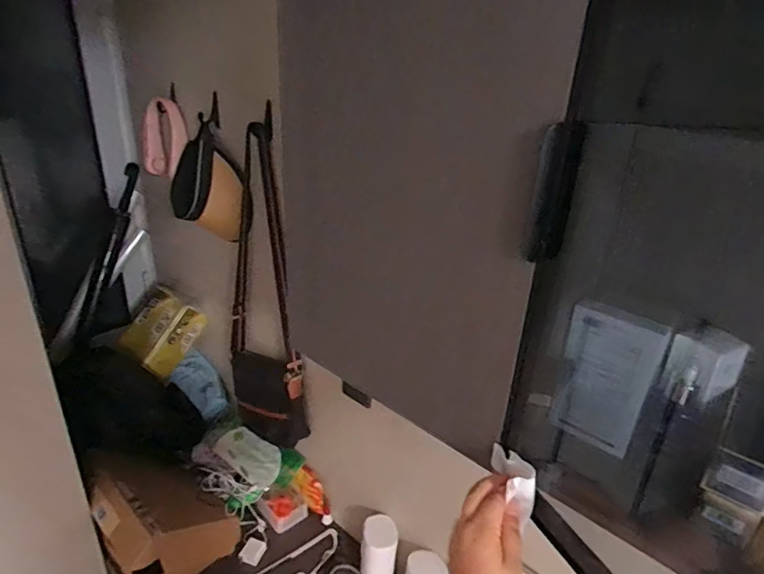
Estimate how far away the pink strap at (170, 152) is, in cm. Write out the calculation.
Edge pixels: (163, 97), (163, 176)
Actual size ≈ 19.9 cm
Size in the image = 176 - 97 = 79 px
Focal length ≈ 500 px
Distance from the camera = focal length * actual size / size in the image = 500 * 19.9 / 79 = 125.9 cm
